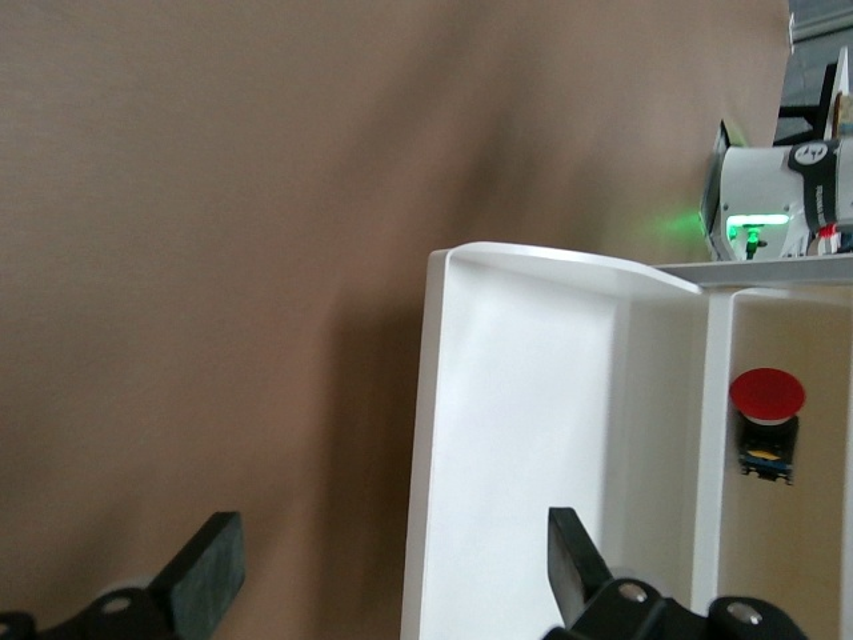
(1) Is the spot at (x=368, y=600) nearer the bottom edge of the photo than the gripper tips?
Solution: yes
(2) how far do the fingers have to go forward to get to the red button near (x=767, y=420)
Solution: 13.1 cm
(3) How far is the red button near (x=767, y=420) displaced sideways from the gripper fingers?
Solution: right 20.4 cm
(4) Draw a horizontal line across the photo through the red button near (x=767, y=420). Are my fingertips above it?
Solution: no
